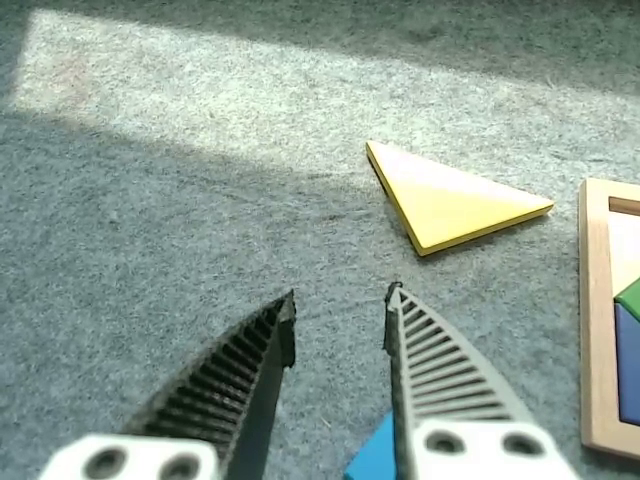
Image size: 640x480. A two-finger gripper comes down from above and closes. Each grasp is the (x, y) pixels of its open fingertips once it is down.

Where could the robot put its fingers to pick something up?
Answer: [[413, 276], [460, 162]]

